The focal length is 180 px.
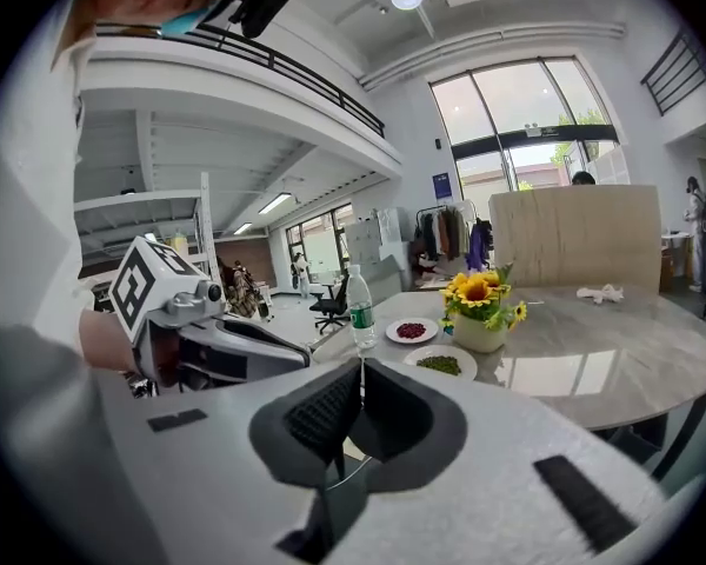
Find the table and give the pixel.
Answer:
(619, 374)

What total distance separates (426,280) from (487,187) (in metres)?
2.13

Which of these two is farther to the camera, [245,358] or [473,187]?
[473,187]

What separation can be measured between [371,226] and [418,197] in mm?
1097

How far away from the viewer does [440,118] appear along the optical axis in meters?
2.34

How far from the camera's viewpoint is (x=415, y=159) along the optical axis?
2.86 metres

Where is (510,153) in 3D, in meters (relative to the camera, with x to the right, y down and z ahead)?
(2.757, -2.239, 1.992)

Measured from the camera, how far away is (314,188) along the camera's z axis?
3841 mm

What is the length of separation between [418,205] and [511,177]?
183.5 cm

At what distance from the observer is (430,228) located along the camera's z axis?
8.978 ft

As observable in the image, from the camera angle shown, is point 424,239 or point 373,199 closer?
point 424,239

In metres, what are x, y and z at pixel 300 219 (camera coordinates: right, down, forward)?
(-1.599, -1.889, 5.077)

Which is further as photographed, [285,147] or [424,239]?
[424,239]

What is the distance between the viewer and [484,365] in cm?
29.6

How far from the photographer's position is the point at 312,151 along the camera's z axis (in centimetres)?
201.4

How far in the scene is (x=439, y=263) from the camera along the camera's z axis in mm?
2889

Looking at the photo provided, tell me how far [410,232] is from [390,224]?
45.7 centimetres

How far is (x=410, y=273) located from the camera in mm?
3153
